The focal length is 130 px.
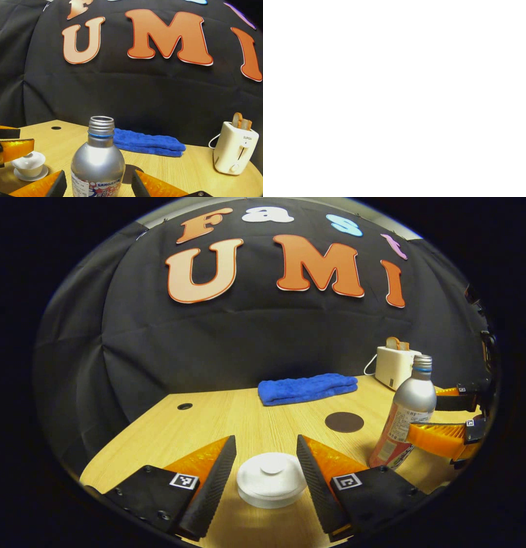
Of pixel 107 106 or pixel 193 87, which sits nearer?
pixel 193 87

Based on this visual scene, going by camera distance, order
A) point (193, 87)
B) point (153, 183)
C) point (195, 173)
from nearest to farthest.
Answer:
point (153, 183) → point (195, 173) → point (193, 87)

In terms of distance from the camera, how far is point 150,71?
0.46 meters

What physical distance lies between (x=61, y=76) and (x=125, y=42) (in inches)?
14.12

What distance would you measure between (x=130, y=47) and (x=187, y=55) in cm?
21.7

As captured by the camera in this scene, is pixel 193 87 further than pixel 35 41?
No

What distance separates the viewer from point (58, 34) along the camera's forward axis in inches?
22.14

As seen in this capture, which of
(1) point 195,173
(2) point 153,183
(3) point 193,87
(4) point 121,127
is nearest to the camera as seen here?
(2) point 153,183

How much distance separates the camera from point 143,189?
92mm

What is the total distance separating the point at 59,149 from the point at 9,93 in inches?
23.21

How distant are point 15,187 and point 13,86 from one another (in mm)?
723

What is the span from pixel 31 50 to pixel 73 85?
0.50m

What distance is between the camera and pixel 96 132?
0.11 metres

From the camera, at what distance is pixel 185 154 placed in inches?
15.95

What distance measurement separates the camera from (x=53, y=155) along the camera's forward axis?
11.26 inches

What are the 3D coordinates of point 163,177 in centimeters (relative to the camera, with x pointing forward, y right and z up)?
(26.4, 9.7, -21.6)

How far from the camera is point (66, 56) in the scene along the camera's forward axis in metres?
0.55

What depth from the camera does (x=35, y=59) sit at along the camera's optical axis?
0.60 metres

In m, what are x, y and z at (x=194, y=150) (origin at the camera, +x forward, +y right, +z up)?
(0.429, 0.266, -0.214)

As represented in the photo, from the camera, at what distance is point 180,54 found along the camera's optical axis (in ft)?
1.36

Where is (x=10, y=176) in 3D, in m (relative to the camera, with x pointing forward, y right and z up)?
(0.137, -0.263, -0.195)

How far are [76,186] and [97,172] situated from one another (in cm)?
3.9
